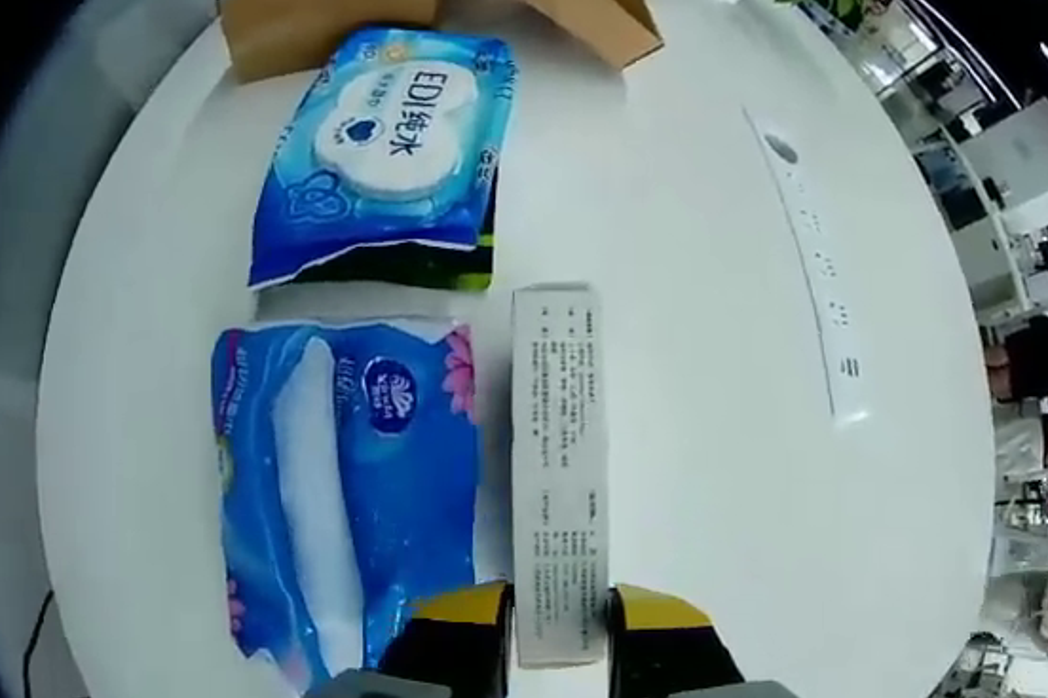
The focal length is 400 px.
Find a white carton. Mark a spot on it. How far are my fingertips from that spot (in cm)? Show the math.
Where the fingertips would meet: pixel (593, 561), depth ~ 12.8 cm
White carton: pixel (559, 444), depth ~ 11.2 cm
Ahead = object depth - fingertip depth = 11.2 - 12.8 = -1.6 cm
Right of the fingertips ~ -1.1 cm
Down from the fingertips ~ -4.2 cm
Total distance = sqrt(ahead**2 + right**2 + down**2) = sqrt((-1.6)**2 + (-1.1)**2 + (-4.2)**2) = 4.6 cm
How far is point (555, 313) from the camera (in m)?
0.118
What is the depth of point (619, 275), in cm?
20.3
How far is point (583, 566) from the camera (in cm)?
10.6
